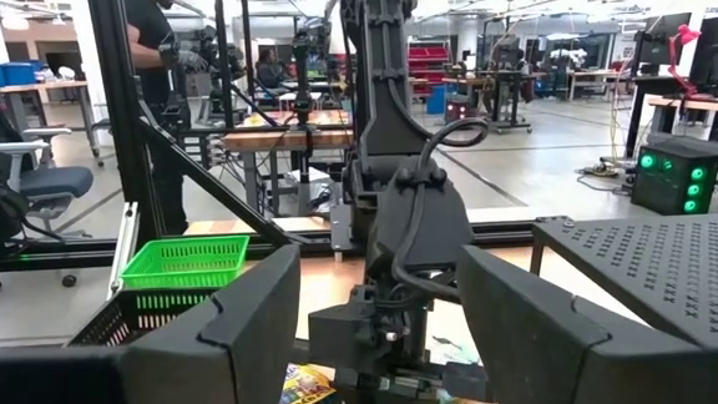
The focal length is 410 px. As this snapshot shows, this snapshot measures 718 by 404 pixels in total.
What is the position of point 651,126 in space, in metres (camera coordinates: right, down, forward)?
(2.382, -0.615, 3.337)

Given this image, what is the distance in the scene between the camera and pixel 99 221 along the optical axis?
2.881 m

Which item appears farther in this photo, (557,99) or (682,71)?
(557,99)

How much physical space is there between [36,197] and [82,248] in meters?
1.921

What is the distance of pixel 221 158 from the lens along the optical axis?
1953 mm

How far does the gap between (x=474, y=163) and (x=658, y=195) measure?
5.377 feet

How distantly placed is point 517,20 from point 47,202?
4.963 m

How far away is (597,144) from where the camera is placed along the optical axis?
4.765 metres

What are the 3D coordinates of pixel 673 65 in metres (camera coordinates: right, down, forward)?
(2.336, -1.013, 3.034)

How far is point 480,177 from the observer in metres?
3.852

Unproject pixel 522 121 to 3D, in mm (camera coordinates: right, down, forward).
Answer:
(2234, -1099, 5562)

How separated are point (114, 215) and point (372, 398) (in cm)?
326.9

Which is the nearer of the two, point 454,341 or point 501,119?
point 454,341

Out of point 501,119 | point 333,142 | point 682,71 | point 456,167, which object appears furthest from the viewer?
point 501,119

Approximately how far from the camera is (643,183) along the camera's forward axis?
3144 millimetres

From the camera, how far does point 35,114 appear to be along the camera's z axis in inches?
154.57

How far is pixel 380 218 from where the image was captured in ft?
0.925

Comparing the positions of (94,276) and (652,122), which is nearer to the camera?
(94,276)

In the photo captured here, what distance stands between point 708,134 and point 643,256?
3.956 m

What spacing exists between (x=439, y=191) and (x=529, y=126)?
225.25 inches

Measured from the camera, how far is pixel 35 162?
7.403ft

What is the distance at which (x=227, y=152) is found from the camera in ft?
6.138

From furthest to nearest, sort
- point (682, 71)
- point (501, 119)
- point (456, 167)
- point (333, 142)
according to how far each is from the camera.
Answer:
point (501, 119) → point (456, 167) → point (682, 71) → point (333, 142)
